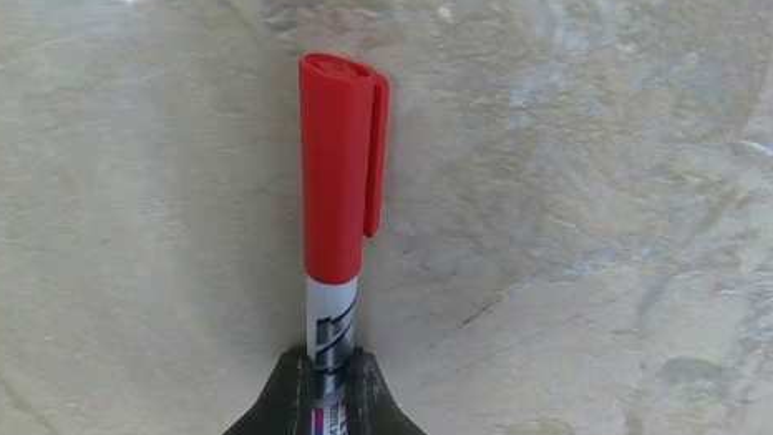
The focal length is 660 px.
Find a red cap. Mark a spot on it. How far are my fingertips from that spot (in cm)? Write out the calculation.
Where the fingertips would meet: pixel (330, 364), depth ≈ 14.9 cm
Red cap: pixel (344, 92), depth ≈ 9.9 cm
Ahead = object depth - fingertip depth = 9.9 - 14.9 = -5.0 cm
Right of the fingertips ≈ 0.3 cm
Down from the fingertips ≈ -4.7 cm
Distance = √(ahead² + right² + down²) = √((-5.0)² + 0.3² + (-4.7)²) = 6.9 cm
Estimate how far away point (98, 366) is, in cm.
14.7
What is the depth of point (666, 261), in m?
0.142
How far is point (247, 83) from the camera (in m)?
0.109
